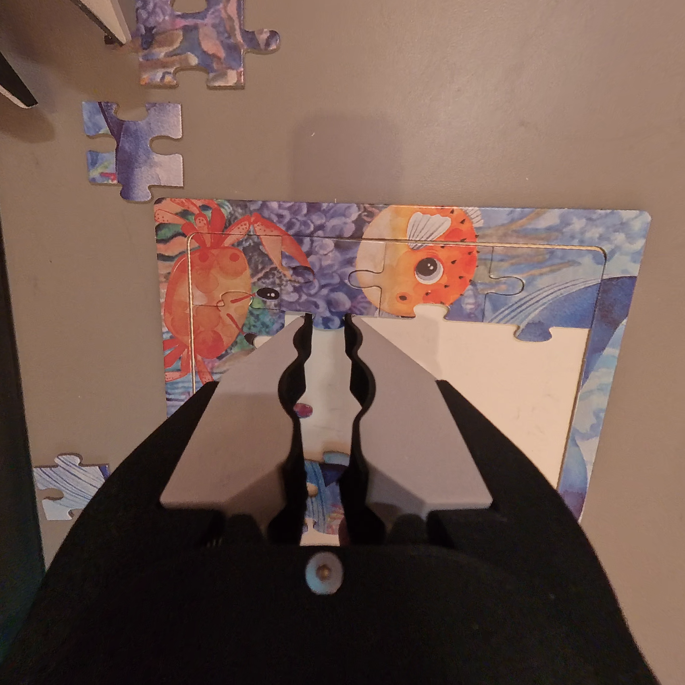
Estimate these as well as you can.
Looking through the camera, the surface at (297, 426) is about 8 centimeters away.
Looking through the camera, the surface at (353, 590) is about 5 centimeters away.
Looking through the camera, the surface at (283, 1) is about 14 centimeters away.
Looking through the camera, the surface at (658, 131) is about 14 centimeters away.
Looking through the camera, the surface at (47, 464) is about 18 centimeters away.
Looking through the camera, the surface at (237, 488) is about 6 centimeters away.
